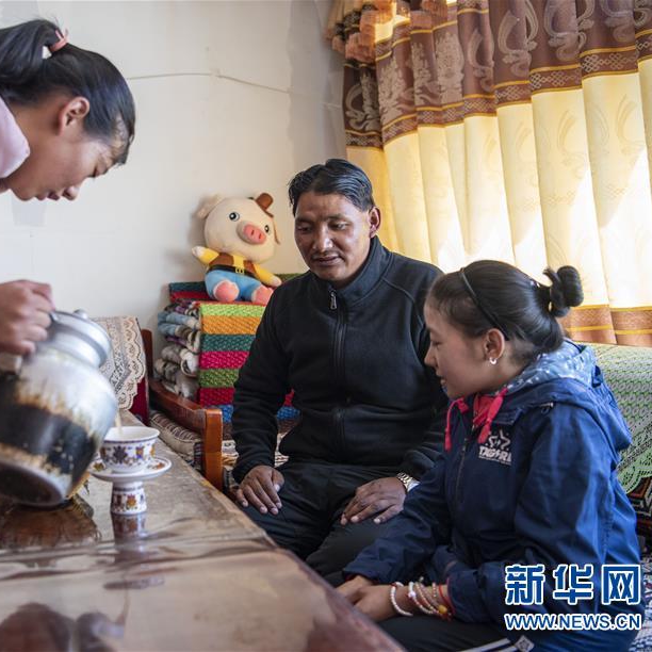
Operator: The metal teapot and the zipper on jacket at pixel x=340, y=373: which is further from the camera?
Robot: the zipper on jacket
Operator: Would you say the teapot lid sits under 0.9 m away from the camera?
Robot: nope
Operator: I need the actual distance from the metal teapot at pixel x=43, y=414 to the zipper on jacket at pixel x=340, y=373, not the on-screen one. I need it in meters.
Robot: 1.07 m
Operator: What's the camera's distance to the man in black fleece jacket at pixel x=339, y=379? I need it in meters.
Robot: 2.26 m
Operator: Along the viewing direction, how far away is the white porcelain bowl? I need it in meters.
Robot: 1.66 m
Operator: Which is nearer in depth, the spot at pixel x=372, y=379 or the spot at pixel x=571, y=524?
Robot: the spot at pixel x=571, y=524
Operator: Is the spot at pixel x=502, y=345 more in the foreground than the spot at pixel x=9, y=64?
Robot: nope
